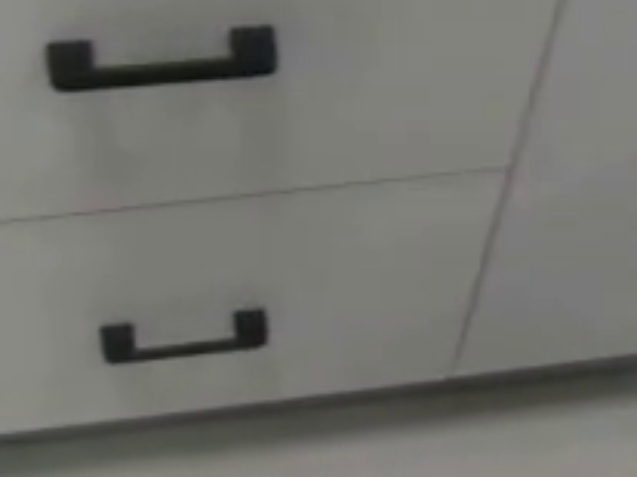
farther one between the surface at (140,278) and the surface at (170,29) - the surface at (140,278)
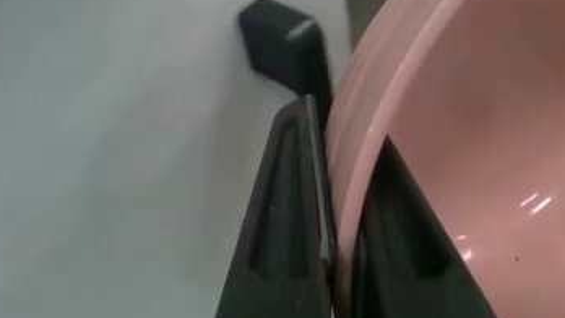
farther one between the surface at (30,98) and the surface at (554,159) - the surface at (554,159)
